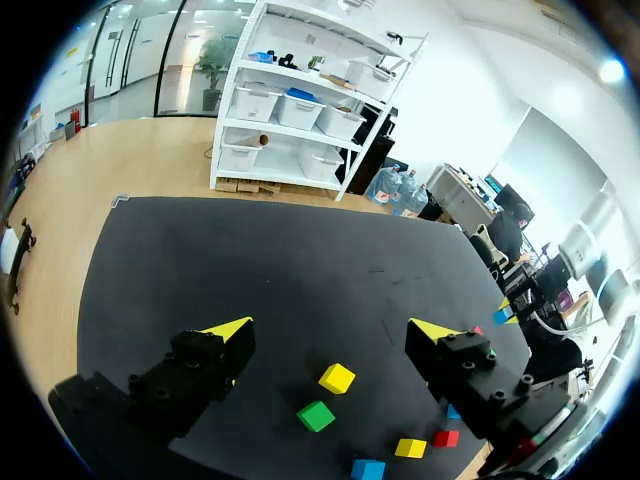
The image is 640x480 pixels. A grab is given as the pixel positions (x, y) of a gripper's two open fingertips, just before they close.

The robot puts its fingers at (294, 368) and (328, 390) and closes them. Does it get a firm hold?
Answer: No

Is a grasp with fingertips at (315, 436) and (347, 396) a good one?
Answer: No

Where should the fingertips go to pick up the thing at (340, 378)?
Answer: [[316, 369], [349, 389]]

